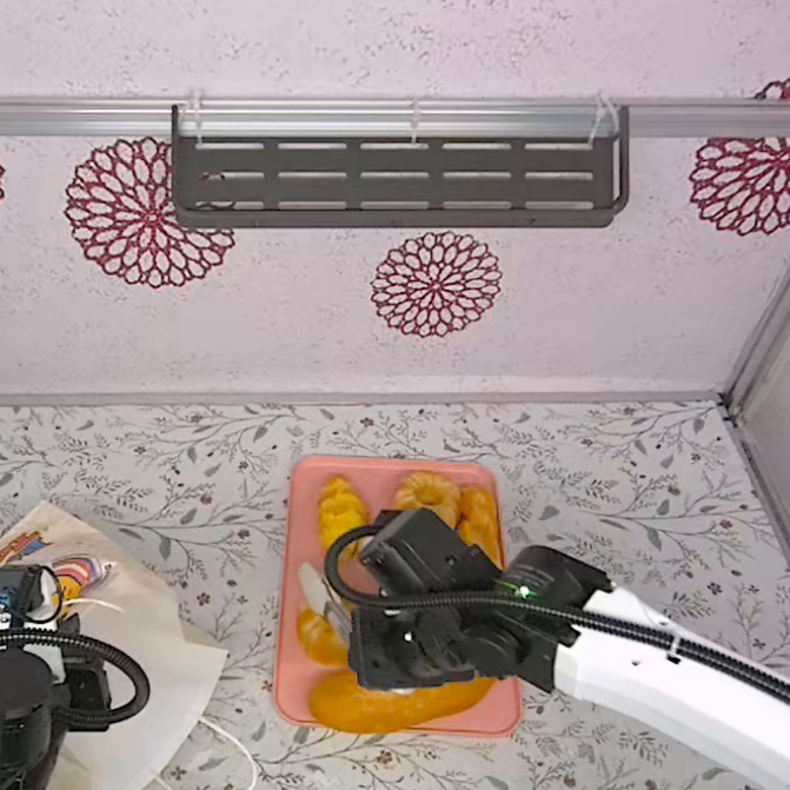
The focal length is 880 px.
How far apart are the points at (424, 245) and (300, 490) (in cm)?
34.7
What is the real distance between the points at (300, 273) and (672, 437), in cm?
55.7
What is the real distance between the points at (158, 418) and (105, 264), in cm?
22.4
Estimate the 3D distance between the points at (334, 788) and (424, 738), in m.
0.110
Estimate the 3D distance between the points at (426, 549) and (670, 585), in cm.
58.2
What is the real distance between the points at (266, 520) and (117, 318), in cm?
34.3
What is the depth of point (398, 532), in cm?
59.7
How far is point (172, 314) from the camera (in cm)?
117.7
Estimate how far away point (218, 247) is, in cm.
110.0
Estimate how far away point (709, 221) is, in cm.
107.8
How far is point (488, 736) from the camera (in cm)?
92.9
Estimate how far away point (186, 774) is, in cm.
90.4
